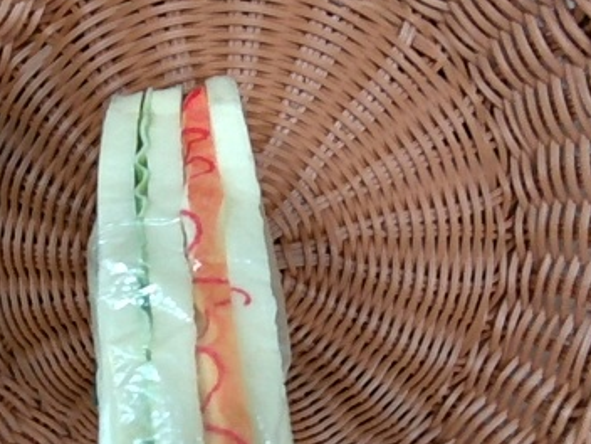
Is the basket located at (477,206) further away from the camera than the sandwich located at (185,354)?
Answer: yes
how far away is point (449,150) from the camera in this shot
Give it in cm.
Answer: I'd say 26 cm.
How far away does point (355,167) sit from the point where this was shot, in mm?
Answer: Somewhere near 259 mm.
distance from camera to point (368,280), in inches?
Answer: Estimated at 11 in.
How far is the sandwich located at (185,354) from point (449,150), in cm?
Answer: 14 cm or so.
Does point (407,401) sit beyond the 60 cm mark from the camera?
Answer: no
